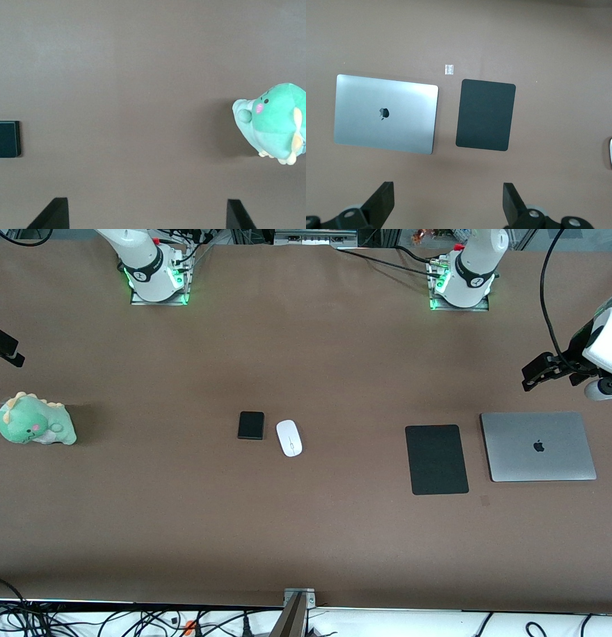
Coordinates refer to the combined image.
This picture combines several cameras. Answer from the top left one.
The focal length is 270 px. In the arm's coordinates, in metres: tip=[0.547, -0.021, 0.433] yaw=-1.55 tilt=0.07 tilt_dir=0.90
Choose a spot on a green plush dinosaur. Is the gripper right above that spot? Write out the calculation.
Green plush dinosaur: at (279, 119)
Spot straight below the gripper: (171, 119)
Gap right in the picture ≈ 0.173 m
Gap up in the picture ≈ 0.020 m
Picture right, in the arm's axes = (cos(yaw), sin(yaw)) = (cos(-1.55), sin(-1.55)) = (0.021, -1.000)
Picture up, in the arm's axes = (-sin(yaw), cos(yaw)) = (1.000, 0.021)
Move = gap right * picture right + gap up * picture up = 0.173 * (0.021, -1.000) + 0.020 * (1.000, 0.021) = (0.024, -0.173) m
Goal = tip + move = (0.547, -0.021) + (0.024, -0.173) = (0.571, -0.194) m
Length of the move = sqrt(0.024^2 + (-0.173)^2) = 0.175 m
Lined up (within 0.02 m)? 0.175 >= 0.02, so no
